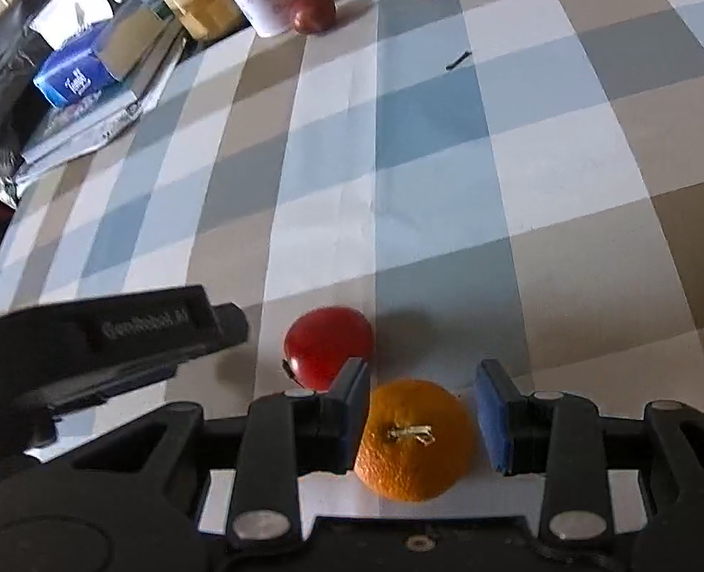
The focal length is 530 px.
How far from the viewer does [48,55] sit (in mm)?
796

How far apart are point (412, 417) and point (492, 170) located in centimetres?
13.2

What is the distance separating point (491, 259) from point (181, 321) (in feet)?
0.42

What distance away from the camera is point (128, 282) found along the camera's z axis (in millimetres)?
346

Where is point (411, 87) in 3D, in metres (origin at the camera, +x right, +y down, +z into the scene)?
(0.034, -0.117, 0.303)

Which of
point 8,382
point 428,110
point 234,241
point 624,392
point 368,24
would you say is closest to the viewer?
point 8,382

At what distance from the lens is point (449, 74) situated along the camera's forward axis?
294mm

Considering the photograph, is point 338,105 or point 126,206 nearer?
point 338,105

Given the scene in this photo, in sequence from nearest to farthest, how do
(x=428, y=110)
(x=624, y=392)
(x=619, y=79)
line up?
1. (x=624, y=392)
2. (x=619, y=79)
3. (x=428, y=110)

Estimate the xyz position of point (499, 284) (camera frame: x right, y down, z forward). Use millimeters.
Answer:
(59, 0, 214)

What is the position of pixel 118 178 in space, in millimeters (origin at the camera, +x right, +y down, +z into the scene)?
(-208, -89, 436)

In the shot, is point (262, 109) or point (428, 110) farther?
point (262, 109)

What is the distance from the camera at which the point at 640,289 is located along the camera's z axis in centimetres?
18.2

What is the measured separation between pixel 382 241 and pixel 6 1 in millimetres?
2023

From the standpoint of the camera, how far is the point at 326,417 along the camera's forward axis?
0.337ft

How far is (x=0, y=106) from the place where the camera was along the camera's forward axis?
0.69 metres

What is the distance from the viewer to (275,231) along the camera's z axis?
0.970 feet

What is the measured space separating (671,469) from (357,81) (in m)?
0.32

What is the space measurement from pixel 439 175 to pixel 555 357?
112 millimetres

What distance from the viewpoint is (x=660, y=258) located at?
0.601 ft

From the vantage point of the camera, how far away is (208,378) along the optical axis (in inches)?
10.47

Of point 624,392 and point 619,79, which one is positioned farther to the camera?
point 619,79

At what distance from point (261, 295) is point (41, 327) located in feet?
0.53
